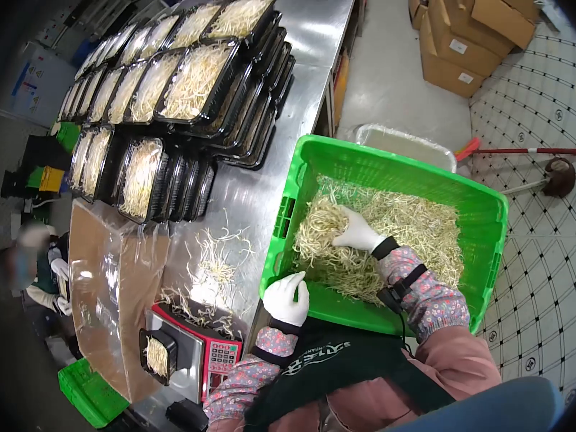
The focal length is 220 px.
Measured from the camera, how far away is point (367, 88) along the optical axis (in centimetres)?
134.3

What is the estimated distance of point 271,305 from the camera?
0.454m

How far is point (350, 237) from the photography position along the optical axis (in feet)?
1.574

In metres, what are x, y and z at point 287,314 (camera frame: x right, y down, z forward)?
(-0.002, 0.208, 0.433)

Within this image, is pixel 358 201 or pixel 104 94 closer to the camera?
pixel 104 94

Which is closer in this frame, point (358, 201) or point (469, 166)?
point (358, 201)

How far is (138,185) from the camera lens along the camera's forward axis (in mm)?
386

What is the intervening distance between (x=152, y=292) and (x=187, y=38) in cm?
72.1

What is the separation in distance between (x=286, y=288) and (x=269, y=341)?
0.395 feet

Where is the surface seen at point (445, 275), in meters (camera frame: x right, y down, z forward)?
(0.463, 0.178, 0.516)

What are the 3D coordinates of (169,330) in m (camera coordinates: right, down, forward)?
(-0.344, 0.333, 0.513)

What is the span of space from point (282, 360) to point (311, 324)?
0.265 m

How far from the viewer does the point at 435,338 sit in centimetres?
23.9

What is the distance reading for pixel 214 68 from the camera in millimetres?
295

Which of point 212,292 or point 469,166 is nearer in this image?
point 212,292

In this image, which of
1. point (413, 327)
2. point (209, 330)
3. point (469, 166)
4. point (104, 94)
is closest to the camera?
point (413, 327)

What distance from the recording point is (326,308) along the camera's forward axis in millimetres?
489

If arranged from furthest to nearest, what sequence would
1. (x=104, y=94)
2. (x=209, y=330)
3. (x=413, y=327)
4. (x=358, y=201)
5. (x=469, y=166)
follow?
(x=469, y=166)
(x=358, y=201)
(x=209, y=330)
(x=104, y=94)
(x=413, y=327)

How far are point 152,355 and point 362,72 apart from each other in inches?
79.39

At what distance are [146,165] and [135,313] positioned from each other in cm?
45.0

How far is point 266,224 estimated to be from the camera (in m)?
0.582

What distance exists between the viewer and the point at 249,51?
0.345 metres

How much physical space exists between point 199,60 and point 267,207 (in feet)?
1.293
